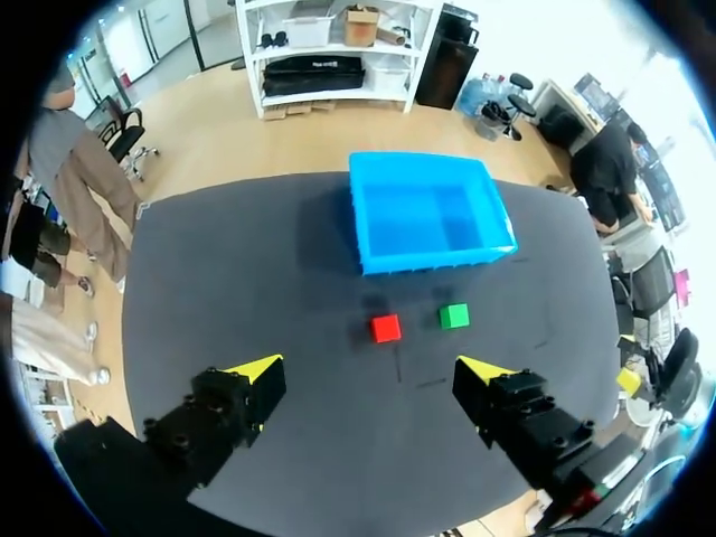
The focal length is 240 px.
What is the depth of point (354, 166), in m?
0.292
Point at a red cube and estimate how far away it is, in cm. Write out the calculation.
Location: (385, 328)
Edge pixels: (371, 331), (399, 327)
Apparent size = √((399 − 371)² + (331 − 327)²) = 28 px
Actual size ≈ 3.4 cm
Distance = focal length × actual size ÷ apparent size = 240 × 3.4 ÷ 28 = 29.1 cm
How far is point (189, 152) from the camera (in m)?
1.204
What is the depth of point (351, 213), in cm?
35.2
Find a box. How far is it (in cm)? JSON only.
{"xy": [431, 258], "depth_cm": 27.8}
